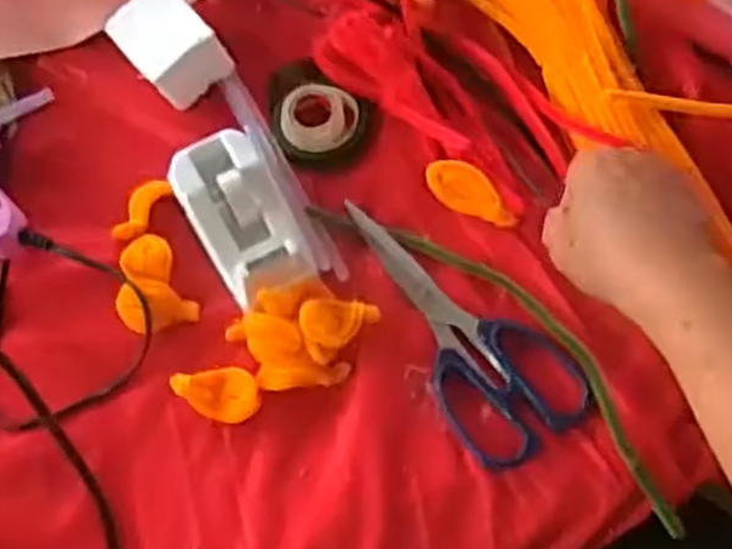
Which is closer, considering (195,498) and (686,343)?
(686,343)

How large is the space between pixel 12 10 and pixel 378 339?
1.115 ft

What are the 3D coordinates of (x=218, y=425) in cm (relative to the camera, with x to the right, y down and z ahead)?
(-7.9, 8.2, 49.6)

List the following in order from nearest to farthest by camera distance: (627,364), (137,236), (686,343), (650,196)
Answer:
1. (686,343)
2. (650,196)
3. (627,364)
4. (137,236)

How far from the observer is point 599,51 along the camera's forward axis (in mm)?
547

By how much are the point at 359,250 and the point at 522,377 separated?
0.385 ft

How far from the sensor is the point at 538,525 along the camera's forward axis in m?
0.47

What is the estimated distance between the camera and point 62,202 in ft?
1.80

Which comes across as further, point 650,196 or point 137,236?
point 137,236

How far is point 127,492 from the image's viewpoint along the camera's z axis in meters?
0.48

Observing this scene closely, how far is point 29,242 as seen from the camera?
53.6 cm

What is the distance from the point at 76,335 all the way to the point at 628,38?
365 millimetres

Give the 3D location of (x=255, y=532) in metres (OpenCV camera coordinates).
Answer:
(-0.057, 0.133, 0.472)

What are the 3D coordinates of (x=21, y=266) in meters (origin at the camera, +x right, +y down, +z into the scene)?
(-0.201, -0.005, 0.540)

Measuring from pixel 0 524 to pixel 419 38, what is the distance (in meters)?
0.37

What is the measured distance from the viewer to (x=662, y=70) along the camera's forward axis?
57.4 centimetres

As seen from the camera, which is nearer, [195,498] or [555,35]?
[195,498]

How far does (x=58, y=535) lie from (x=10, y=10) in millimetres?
350

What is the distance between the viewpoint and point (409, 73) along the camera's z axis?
56.2cm

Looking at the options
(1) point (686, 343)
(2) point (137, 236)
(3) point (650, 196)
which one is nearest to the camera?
(1) point (686, 343)

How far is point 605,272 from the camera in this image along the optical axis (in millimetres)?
437

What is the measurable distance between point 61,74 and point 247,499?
0.30 metres

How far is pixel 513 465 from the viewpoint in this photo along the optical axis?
482mm
